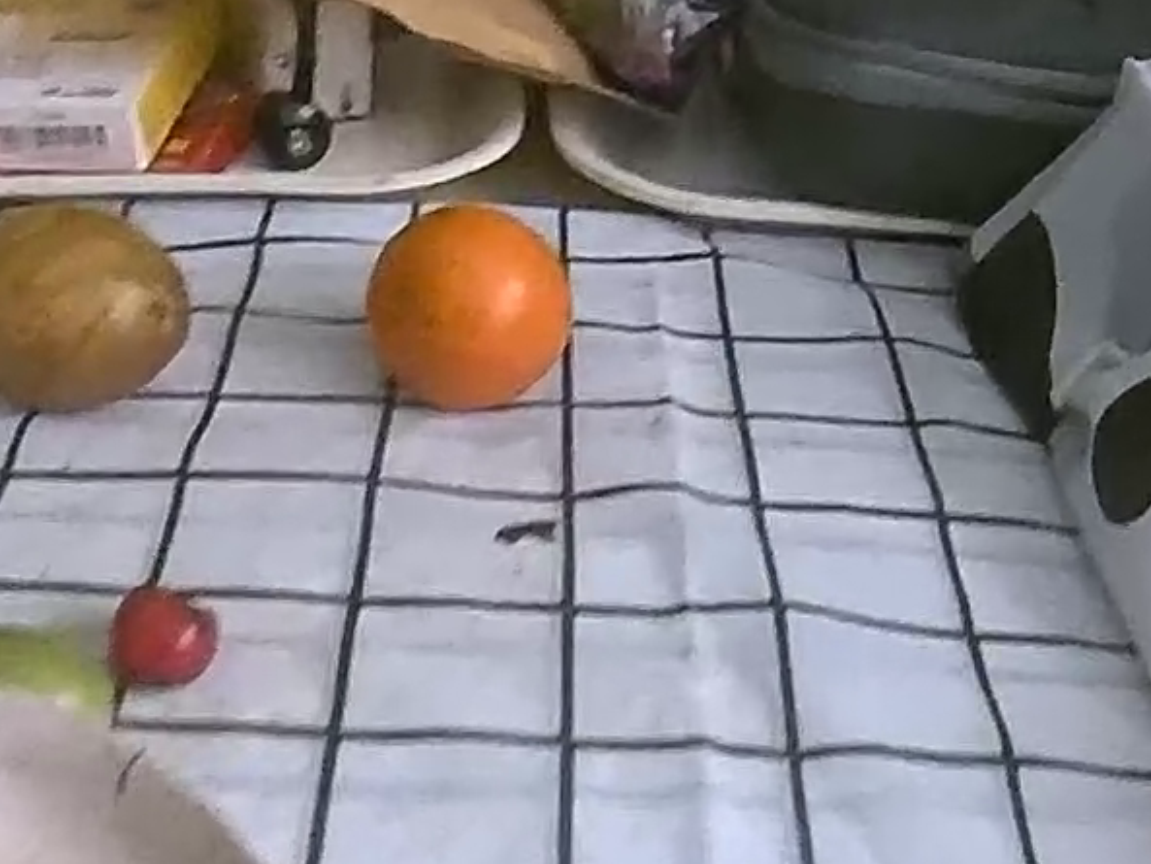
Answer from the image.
> A vertical line sweeps across the photo from left to right. Which does it reach last, the small orange fruit located at (472, 311) or the brown oblong fruit located at (63, 301)?
The small orange fruit.
> If a sideways scanning beam hits the dark red round fruit located at (160, 635) after the small orange fruit located at (472, 311), is it travelling toward the right or left?
Left.
> Which side should I shove the dark red round fruit located at (160, 635) from, left or right, so it slides out of the frame across the closer side edge?
Right.
